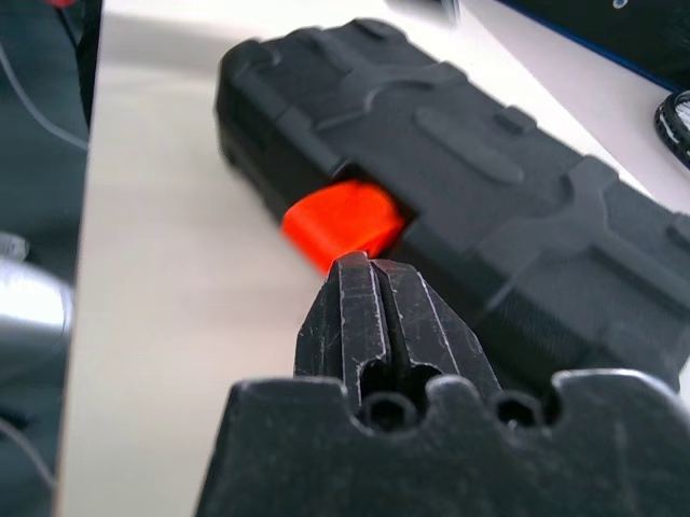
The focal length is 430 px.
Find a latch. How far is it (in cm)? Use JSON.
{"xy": [342, 221], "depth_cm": 15.2}
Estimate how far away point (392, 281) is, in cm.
8.2
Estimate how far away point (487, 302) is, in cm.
14.2
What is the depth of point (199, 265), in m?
0.182
